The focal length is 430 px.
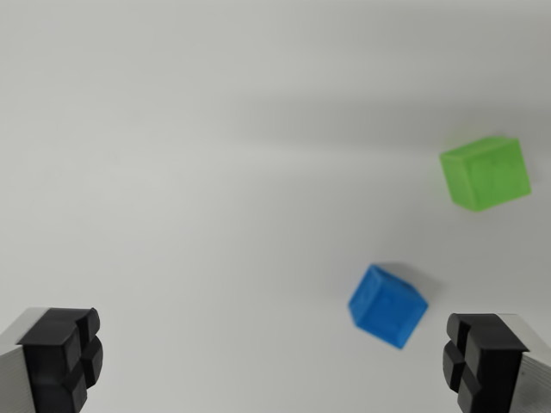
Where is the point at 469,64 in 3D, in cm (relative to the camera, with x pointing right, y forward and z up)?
(18.8, 43.9, 14.4)

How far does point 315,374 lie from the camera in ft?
1.619

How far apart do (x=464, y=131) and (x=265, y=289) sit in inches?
10.51

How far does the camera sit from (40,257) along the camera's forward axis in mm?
473

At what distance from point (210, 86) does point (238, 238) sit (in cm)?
16.1

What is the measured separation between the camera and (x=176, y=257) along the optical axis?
473mm

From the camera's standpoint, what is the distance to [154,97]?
0.446 meters

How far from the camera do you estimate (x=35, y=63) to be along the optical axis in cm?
44.1

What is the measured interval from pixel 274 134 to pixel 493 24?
242mm

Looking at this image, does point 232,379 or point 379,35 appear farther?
point 232,379

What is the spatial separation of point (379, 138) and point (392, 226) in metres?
0.094

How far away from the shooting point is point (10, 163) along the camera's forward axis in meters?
0.457

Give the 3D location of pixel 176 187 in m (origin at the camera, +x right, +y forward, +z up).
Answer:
(-0.111, 0.461, 0.022)

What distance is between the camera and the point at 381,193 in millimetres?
461

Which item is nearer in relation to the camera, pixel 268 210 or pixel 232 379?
pixel 268 210

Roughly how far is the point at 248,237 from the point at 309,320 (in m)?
0.116

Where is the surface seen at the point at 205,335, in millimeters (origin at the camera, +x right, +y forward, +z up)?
(-85, 487, -142)

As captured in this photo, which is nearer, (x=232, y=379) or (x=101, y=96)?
(x=101, y=96)

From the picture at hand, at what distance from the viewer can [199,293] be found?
18.87 inches

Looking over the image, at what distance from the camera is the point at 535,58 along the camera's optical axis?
43.8cm

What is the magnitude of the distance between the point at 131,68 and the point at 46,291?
0.257 metres
